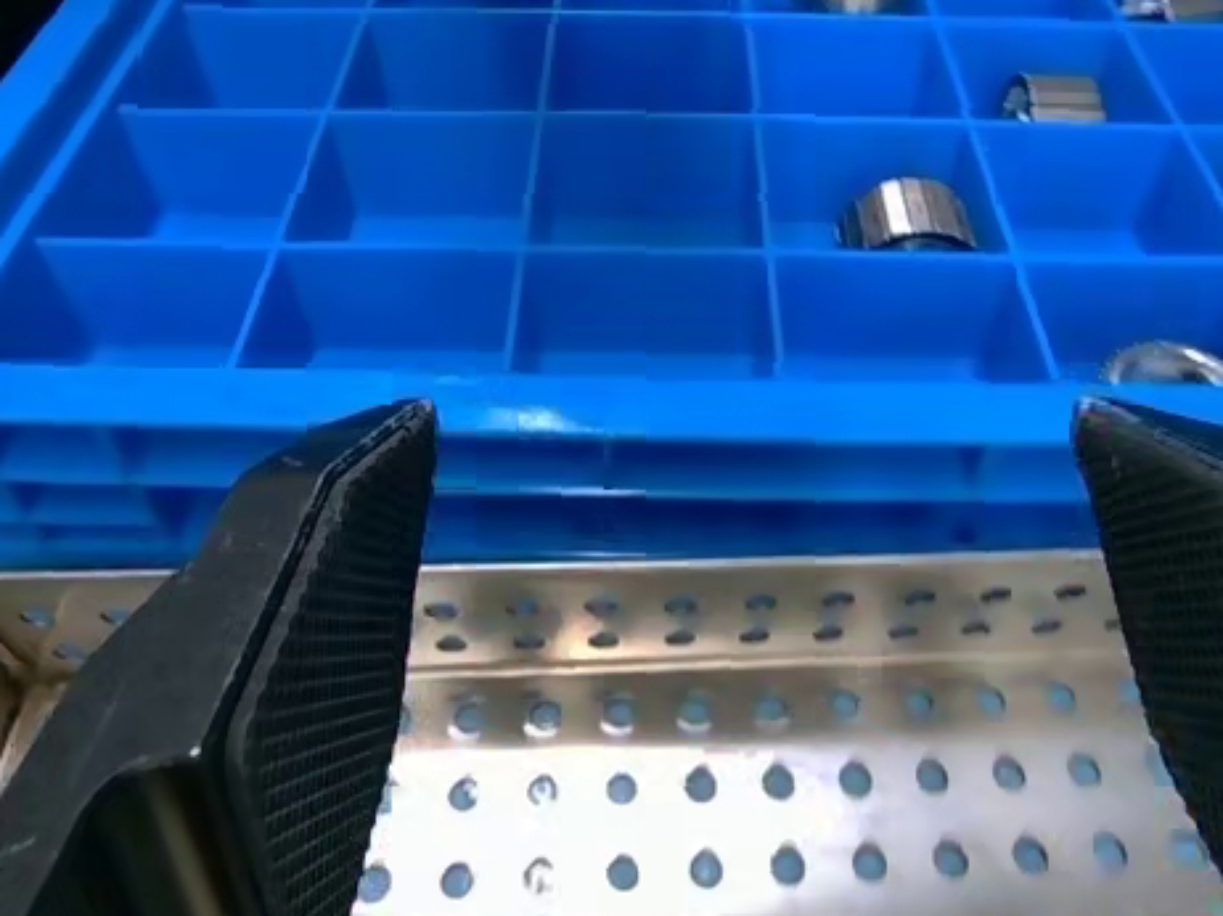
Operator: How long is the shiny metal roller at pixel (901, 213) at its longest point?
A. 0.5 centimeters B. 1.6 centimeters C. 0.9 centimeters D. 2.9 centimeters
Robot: D.
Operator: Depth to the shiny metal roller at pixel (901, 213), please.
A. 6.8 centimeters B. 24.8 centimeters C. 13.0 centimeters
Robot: B.
